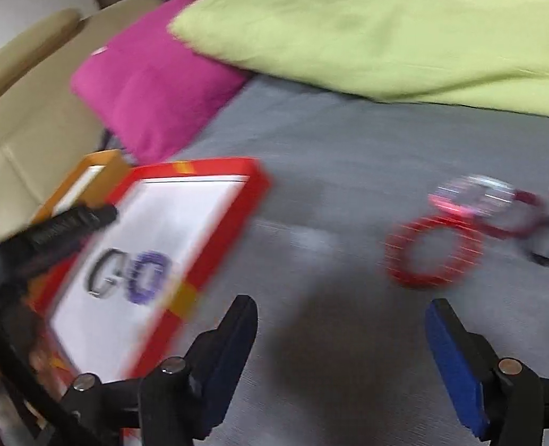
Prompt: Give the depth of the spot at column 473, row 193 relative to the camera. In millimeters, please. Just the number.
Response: 216

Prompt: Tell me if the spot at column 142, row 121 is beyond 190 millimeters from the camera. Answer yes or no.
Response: yes

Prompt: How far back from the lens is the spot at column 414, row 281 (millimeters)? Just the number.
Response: 188

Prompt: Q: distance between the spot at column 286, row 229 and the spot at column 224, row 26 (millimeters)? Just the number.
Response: 330

